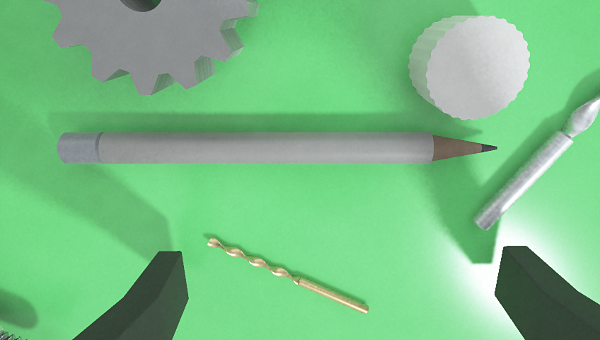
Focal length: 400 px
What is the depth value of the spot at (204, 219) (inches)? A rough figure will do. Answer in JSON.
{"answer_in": 5}
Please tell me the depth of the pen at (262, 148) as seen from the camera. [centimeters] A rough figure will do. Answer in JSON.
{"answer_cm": 11}
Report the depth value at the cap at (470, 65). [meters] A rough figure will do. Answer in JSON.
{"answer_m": 0.09}
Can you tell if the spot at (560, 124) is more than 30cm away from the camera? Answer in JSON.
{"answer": false}
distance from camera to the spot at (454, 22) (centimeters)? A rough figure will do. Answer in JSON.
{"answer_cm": 9}
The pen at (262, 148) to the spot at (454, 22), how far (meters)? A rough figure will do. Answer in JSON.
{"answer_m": 0.06}
